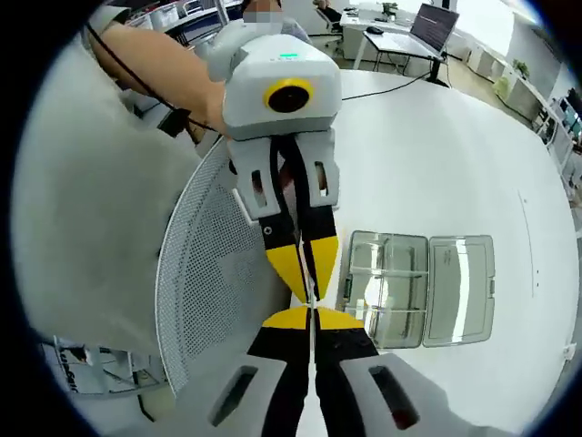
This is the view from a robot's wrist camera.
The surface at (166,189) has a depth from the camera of 0.20 metres.
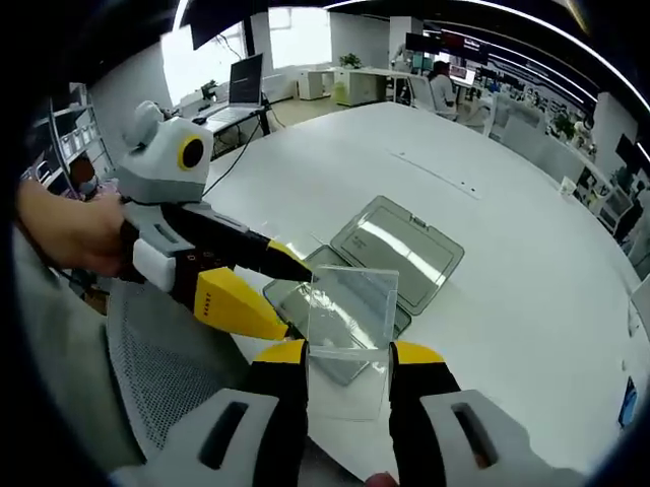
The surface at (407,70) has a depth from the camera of 2.92 metres.
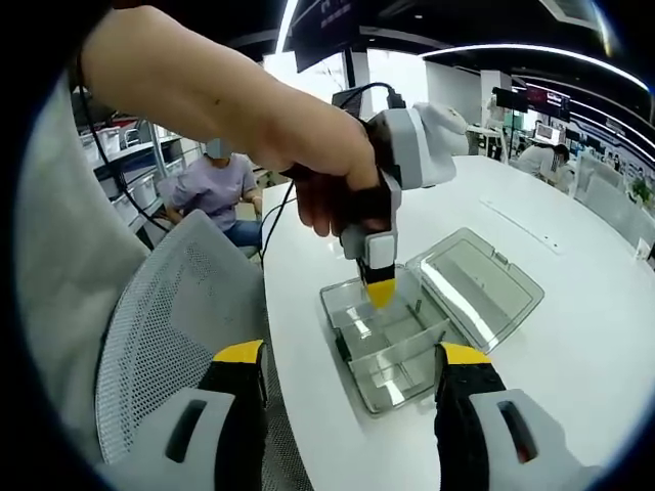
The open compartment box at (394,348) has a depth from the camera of 0.19 metres.
